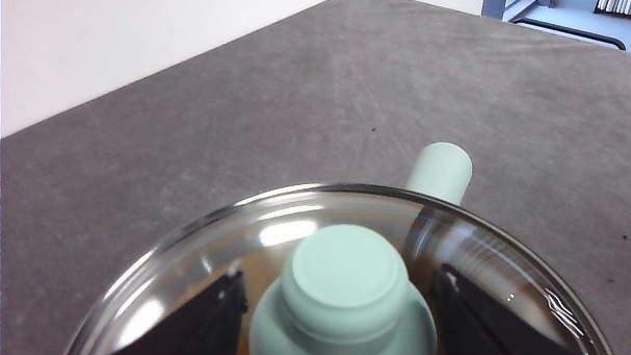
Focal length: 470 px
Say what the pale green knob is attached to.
The top of a glass lid
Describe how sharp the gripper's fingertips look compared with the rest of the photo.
The dark fingertips are blurry, while the rest of the photo is fairly sharp.
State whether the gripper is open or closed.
Open, fingers apart
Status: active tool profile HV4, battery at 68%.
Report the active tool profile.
The active tool profile is HV4.
